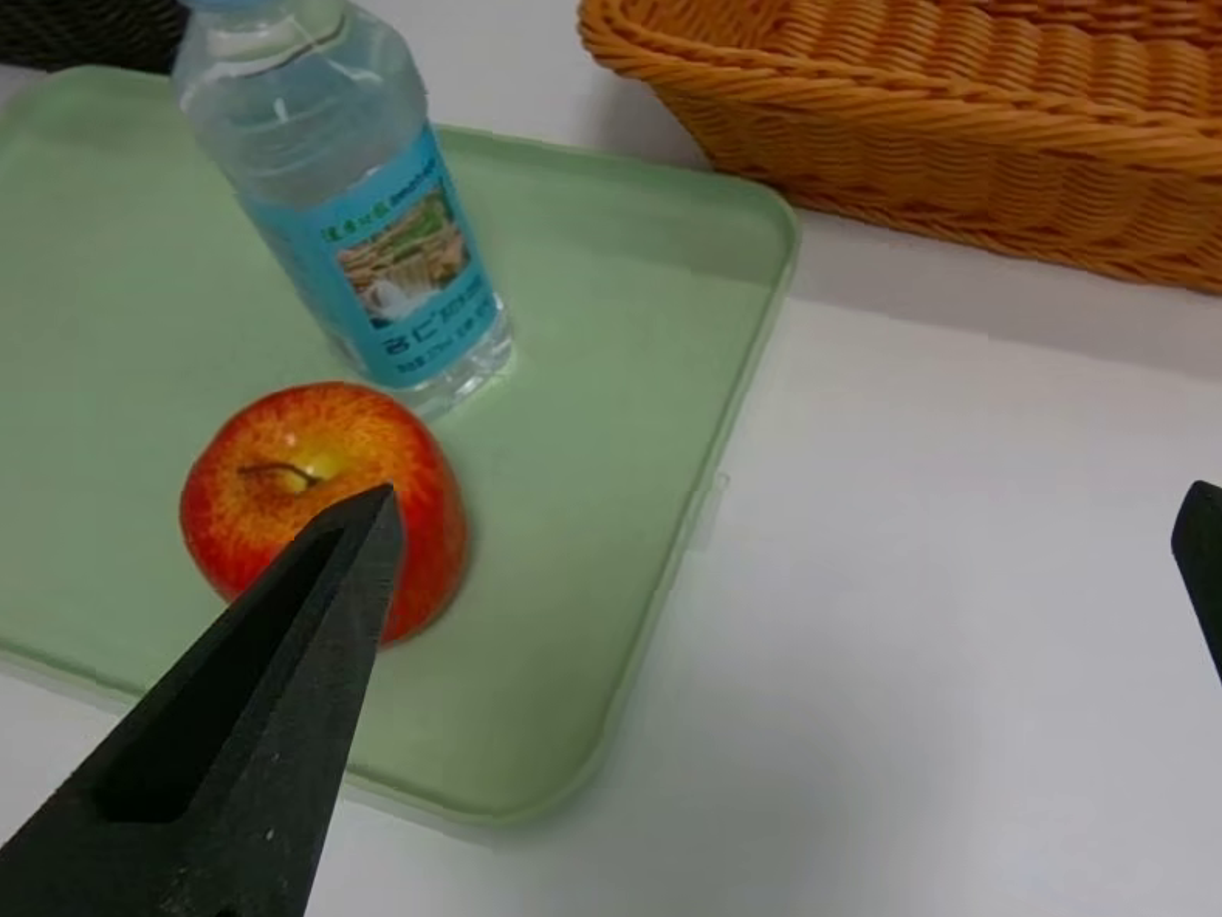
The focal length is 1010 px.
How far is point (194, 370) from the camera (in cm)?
39.1
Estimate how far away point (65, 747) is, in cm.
32.4
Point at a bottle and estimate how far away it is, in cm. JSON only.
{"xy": [301, 98], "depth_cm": 26.2}
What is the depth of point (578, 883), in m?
0.29
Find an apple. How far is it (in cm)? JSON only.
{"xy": [322, 442], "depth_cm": 28.8}
